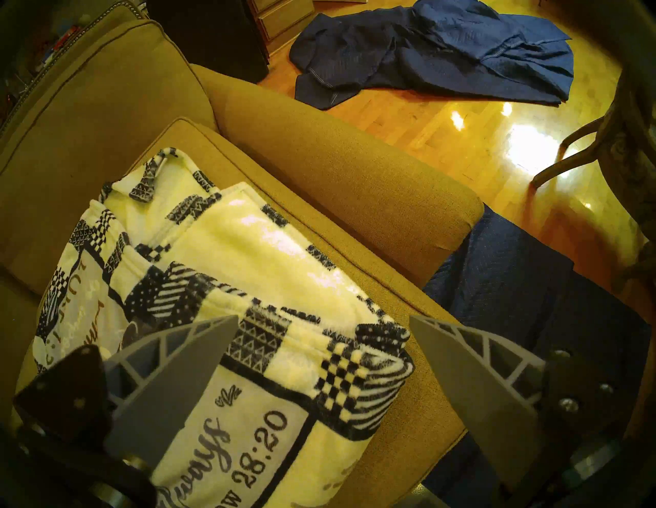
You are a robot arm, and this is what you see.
<question>In three-dimensional space, how far apart are the surface at (x=198, y=96) and the surface at (x=253, y=186)? Roughly is fine.</question>
<answer>34 cm.</answer>
<question>Less than 30 cm from the camera: is that where the surface at (x=253, y=186) is?</question>
<answer>No.</answer>
<question>How far does the surface at (x=531, y=134) lie from the point of view of this shot? Roughly is fine.</question>
<answer>103 cm.</answer>
